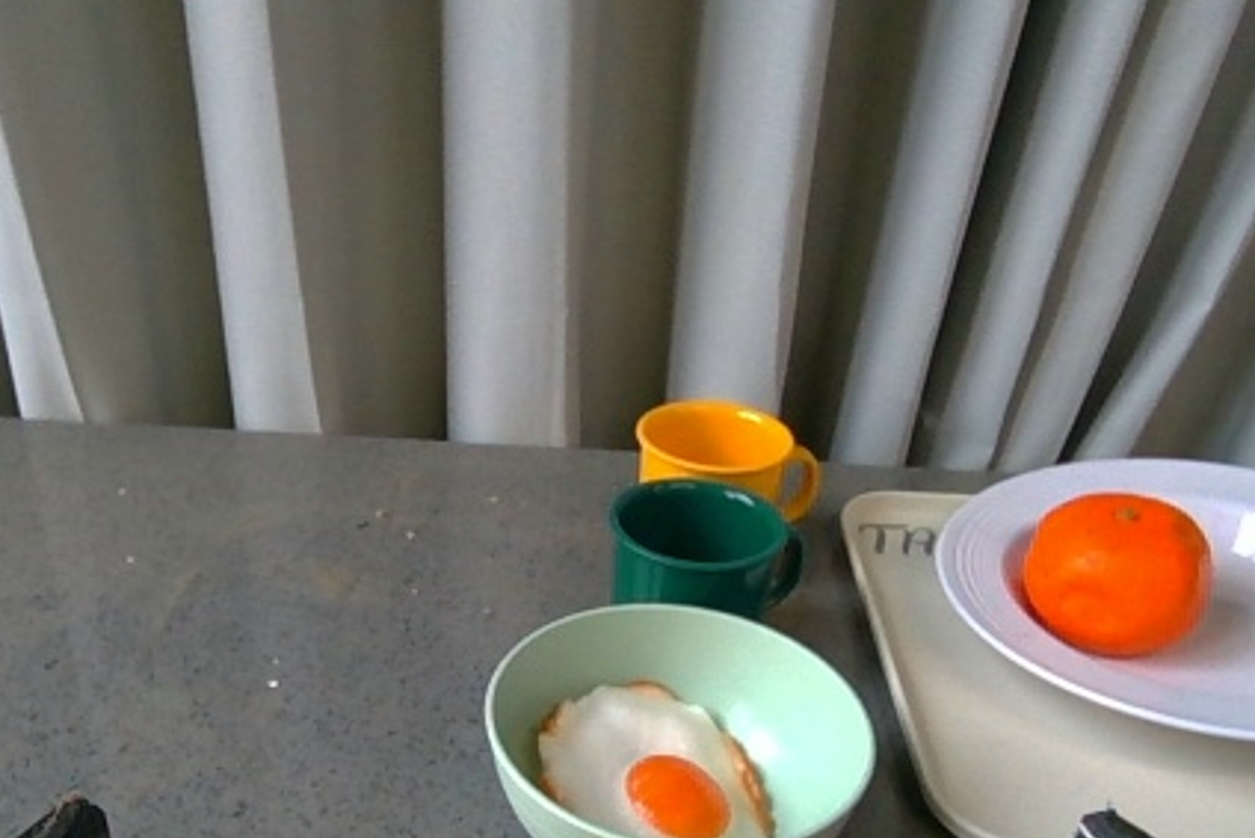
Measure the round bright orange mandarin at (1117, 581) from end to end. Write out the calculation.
True size ≈ 7.2 cm
Edges: (1117, 493), (1117, 655)
Apparent size = 655 − 493 = 162 px
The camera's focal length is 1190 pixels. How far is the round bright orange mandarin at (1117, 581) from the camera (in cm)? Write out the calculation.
Distance = focal length × true size ÷ apparent size = 1190 × 7.2 ÷ 162 = 52.9 cm
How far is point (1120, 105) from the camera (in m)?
0.57
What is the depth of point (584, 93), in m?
0.57
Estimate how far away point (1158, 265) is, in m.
0.63
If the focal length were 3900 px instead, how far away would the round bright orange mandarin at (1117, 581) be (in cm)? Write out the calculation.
Distance = focal length × true size ÷ apparent size = 3900 × 7.2 ÷ 162 = 173.3 cm
